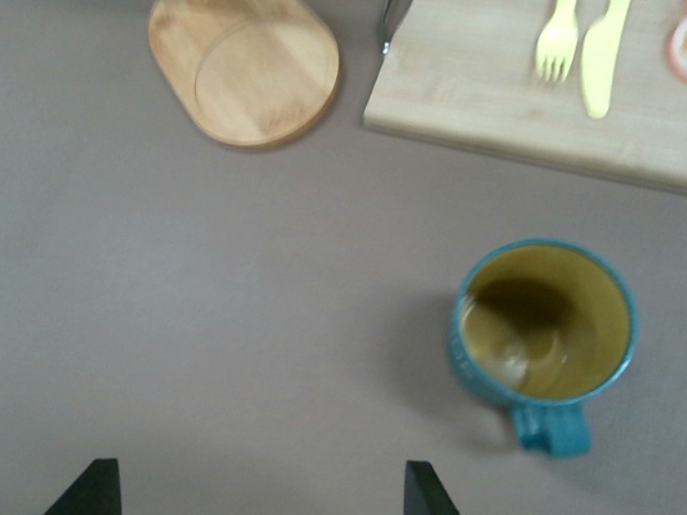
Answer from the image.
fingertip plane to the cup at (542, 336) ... 0.156 meters
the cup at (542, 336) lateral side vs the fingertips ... right
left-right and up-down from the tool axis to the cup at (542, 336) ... right: 0.175 meters, then up: 0.028 meters
